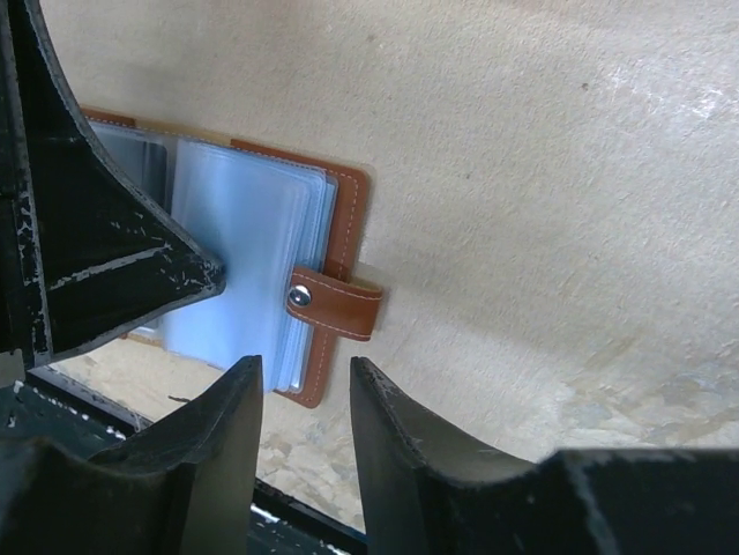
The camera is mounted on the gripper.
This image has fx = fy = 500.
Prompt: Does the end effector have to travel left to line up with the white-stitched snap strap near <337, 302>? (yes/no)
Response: no

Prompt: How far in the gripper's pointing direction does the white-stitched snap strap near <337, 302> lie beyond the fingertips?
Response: 42 millimeters

